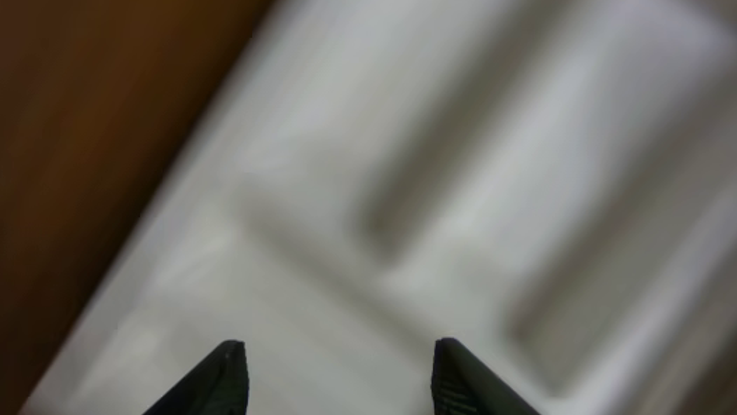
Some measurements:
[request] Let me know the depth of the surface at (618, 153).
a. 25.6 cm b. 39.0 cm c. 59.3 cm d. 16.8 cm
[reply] a. 25.6 cm
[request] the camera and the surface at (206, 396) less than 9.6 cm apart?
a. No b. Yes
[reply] b. Yes
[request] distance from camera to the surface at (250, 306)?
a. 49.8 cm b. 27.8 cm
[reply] b. 27.8 cm
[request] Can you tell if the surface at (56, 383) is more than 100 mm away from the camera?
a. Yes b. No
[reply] a. Yes
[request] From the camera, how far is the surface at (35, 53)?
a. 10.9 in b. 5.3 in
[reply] a. 10.9 in
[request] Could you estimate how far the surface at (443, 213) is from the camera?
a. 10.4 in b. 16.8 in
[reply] a. 10.4 in
